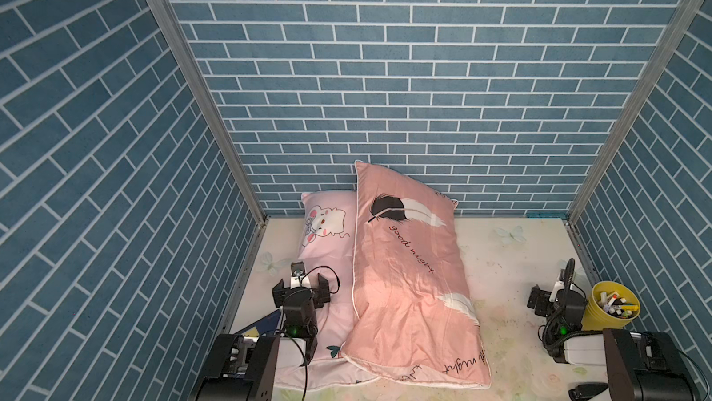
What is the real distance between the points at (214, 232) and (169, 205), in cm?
18.6
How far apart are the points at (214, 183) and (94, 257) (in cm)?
43.4
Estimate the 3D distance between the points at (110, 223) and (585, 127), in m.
1.215
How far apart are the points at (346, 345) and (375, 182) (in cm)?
49.6
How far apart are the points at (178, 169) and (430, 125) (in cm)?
68.8
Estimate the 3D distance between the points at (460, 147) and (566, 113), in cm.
31.8
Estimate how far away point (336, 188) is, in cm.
116.3
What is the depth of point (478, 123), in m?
0.981
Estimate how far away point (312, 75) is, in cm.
87.3
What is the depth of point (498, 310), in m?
0.988
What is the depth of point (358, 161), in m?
1.085
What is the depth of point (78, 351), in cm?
56.3
